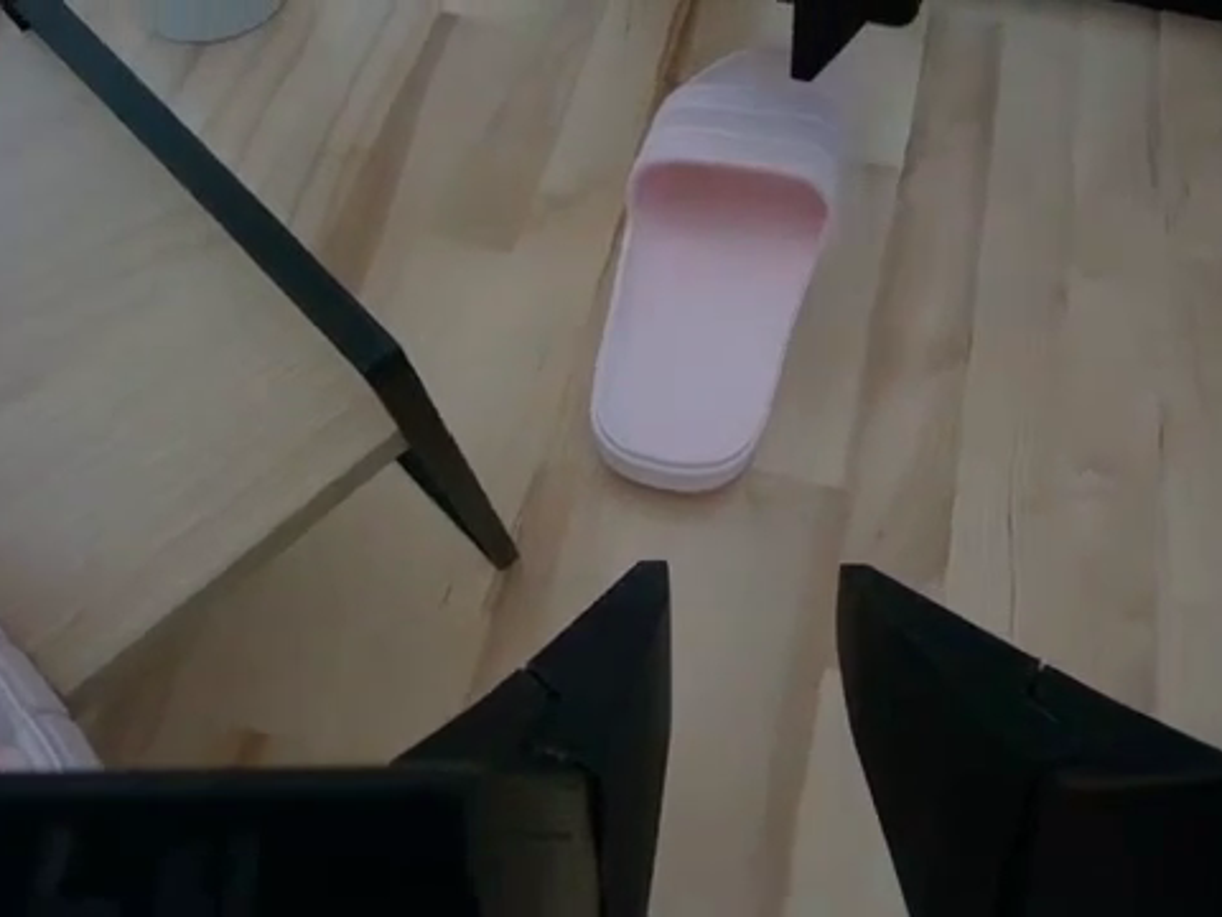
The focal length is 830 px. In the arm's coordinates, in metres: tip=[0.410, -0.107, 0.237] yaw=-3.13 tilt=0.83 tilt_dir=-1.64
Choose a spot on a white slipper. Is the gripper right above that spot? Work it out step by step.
White slipper: at (734, 179)
Going straight down, the gripper lands at: (659, 794)
Gap right in the picture ~ 0.027 m
Gap up in the picture ~ 0.248 m
Picture right, in the arm's axes = (cos(yaw), sin(yaw)) = (cos(-3.13), sin(-3.13)) = (-1.000, -0.012)
Picture up, in the arm's axes = (-sin(yaw), cos(yaw)) = (0.012, -1.000)
Move = gap right * picture right + gap up * picture up = 0.027 * (-1.000, -0.012) + 0.248 * (0.012, -1.000) = (-0.024, -0.248) m
Goal = tip + move = (0.410, -0.107) + (-0.024, -0.248) = (0.386, -0.355) m
Length of the move = sqrt((-0.024)**2 + (-0.248)**2) = 0.249 m
Lined up (within 0.02 m)? 0.249 >= 0.02, so no
